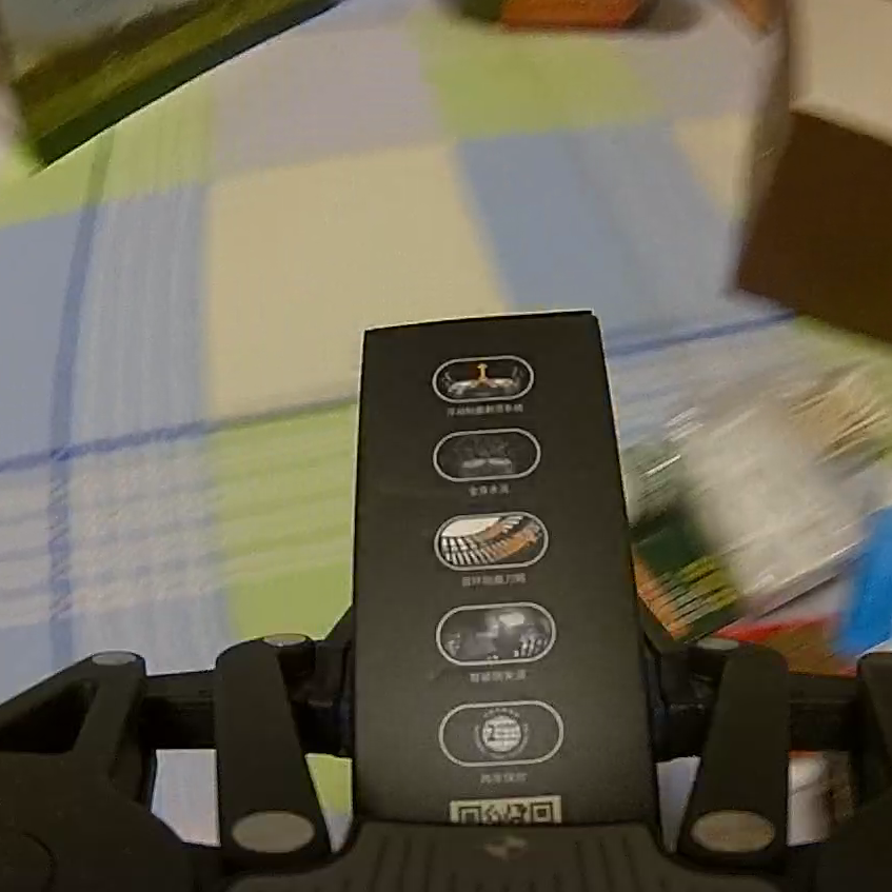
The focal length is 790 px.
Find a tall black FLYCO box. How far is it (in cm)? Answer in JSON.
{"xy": [498, 648], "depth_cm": 10.3}
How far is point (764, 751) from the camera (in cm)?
7.3
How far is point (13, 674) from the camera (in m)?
0.249
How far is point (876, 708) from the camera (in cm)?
8.0
